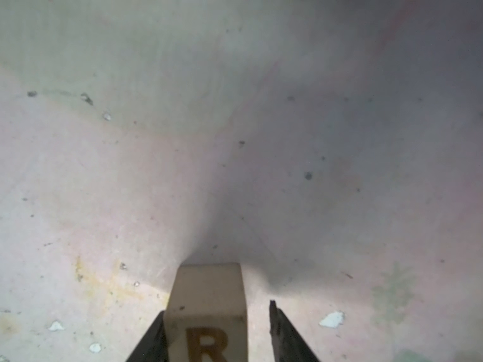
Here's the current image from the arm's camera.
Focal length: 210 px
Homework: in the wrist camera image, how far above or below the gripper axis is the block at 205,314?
Up by 19 mm.

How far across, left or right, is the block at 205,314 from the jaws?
Left by 8 mm.

